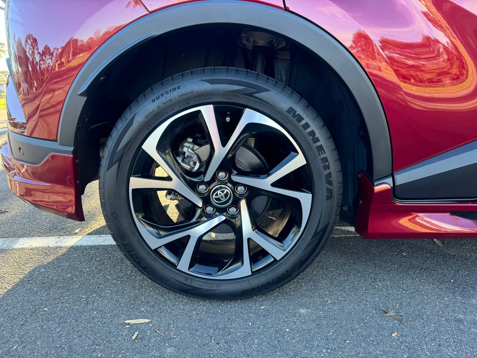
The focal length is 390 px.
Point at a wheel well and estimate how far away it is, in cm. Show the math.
Pixel: (230, 55)
Opposite edges: (96, 81), (358, 110)
Span in the image = √((358 − 96)² + (110 − 81)²) = 264 px
Real span ≈ 80.0 cm
Depth = focal length × real span / span in the image = 390 × 80.0 / 264 = 118.2 cm
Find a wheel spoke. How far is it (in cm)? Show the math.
Pixel: (181, 231)
Opposite edges: (145, 238), (224, 219)
Span in the image = √((224 − 145)² + (238 − 219)²) = 81 px
Real span ≈ 23.6 cm
Depth = focal length × real span / span in the image = 390 × 23.6 / 81 = 113.6 cm
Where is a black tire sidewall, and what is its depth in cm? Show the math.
Pixel: (221, 94)
Opposite edges: (101, 167), (340, 176)
Span in the image = √((340 − 101)² + (176 − 167)²) = 239 px
Real span ≈ 65.3 cm
Depth = focal length × real span / span in the image = 390 × 65.3 / 239 = 106.6 cm
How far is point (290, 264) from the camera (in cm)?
113.9
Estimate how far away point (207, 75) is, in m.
1.046
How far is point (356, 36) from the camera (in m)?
0.980
